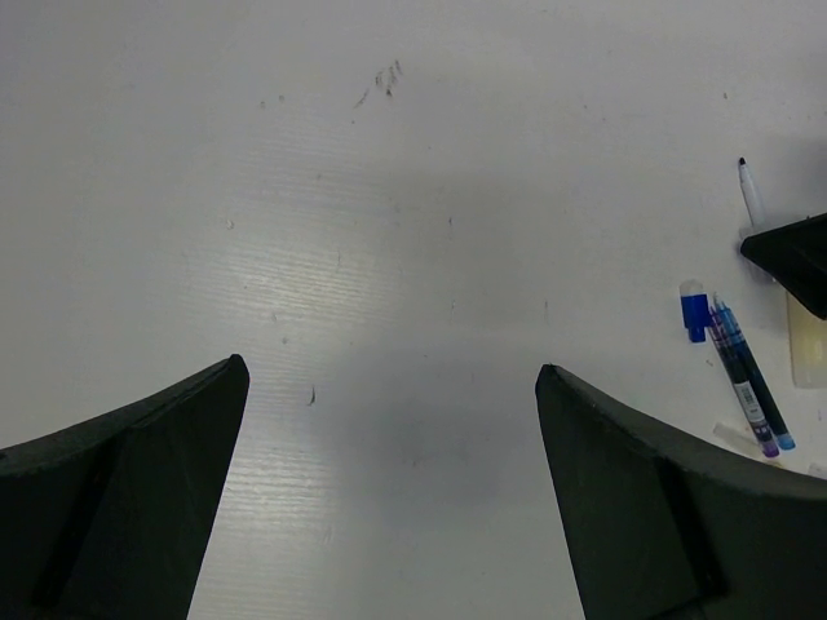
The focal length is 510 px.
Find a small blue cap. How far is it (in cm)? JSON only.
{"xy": [693, 297], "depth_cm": 35.7}
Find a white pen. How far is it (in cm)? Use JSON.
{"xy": [753, 199], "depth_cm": 36.6}
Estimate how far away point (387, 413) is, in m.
0.331
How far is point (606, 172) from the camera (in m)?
0.353
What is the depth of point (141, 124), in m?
0.319
